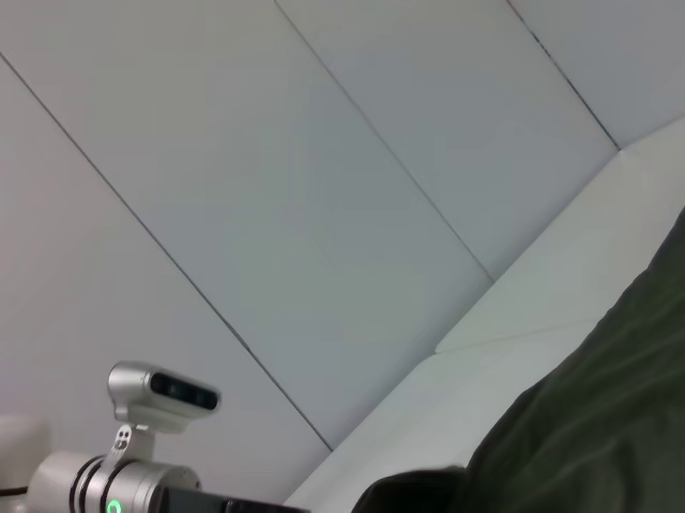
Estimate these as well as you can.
(1) Looking at this photo, is point [89, 133] farther from the camera than point [441, 302]? True or false?
Solution: False
(2) Is point [295, 215] at less than 70 cm from the camera? True or false?
Solution: False
(3) Distance, point [295, 215] to point [438, 412] in cm?
Solution: 38.6 cm
(4) depth from camera for point [438, 412]
[cm]
Solution: 74.5 cm
